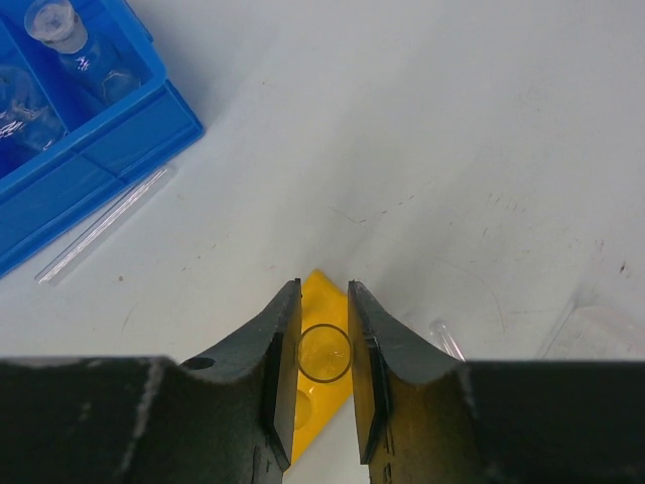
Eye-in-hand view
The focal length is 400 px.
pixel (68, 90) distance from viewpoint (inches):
13.8
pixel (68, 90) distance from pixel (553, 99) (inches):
17.1
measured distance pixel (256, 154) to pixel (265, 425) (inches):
12.6
